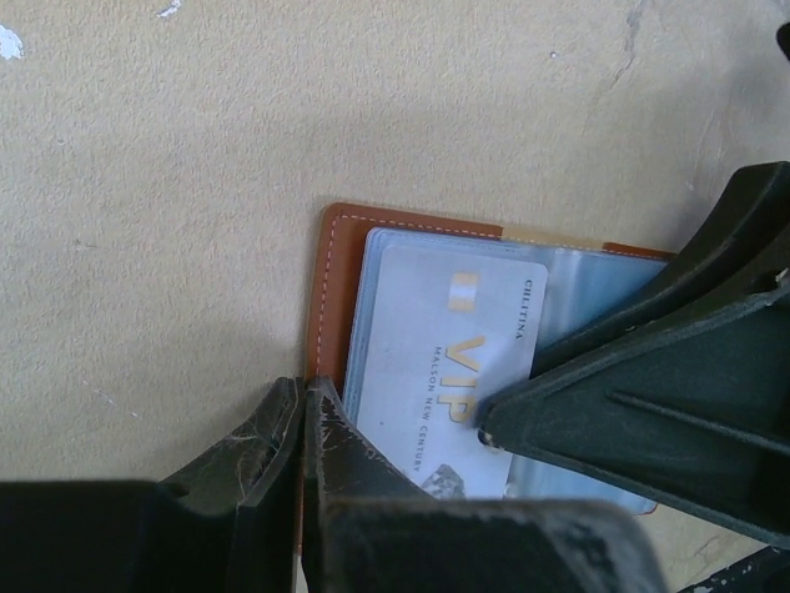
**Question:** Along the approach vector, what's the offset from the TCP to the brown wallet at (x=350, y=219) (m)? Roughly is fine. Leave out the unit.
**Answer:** 0.03

